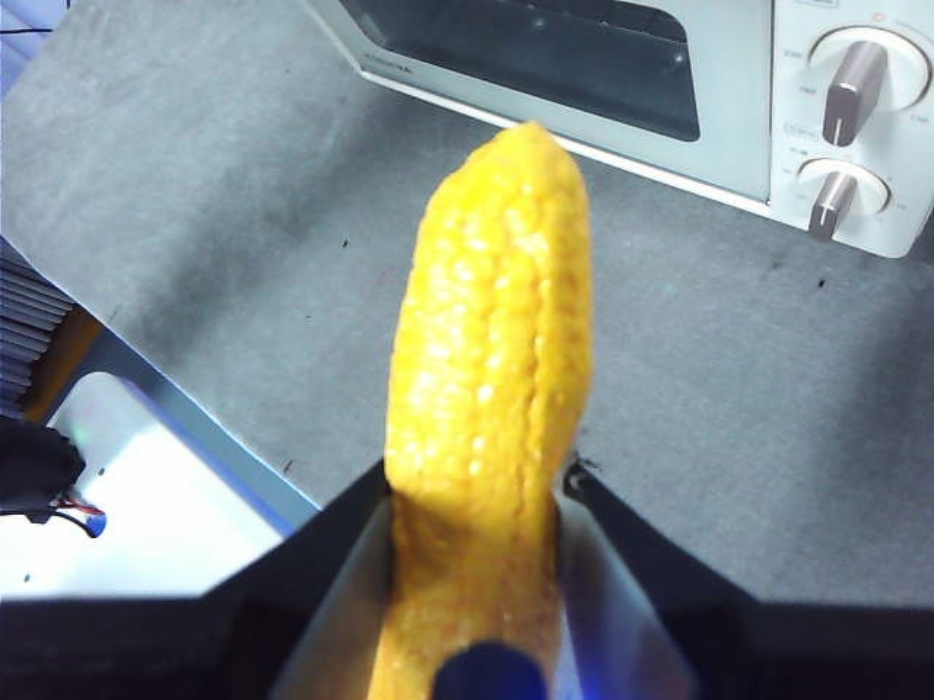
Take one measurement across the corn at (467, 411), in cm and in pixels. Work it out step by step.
Real size: about 3.3 cm
Edges: (388, 406), (578, 420)
Apparent size = sqrt((578 - 388)^2 + (420 - 406)^2) = 191 px
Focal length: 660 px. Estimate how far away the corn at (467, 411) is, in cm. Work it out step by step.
Depth = focal length * real size / apparent size = 660 * 3.3 / 191 = 11.4 cm
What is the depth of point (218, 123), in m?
0.565
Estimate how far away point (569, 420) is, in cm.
11.1
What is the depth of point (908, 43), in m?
0.192
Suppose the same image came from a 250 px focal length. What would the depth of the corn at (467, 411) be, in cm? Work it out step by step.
Depth = focal length * real size / apparent size = 250 * 3.3 / 191 = 4.3 cm
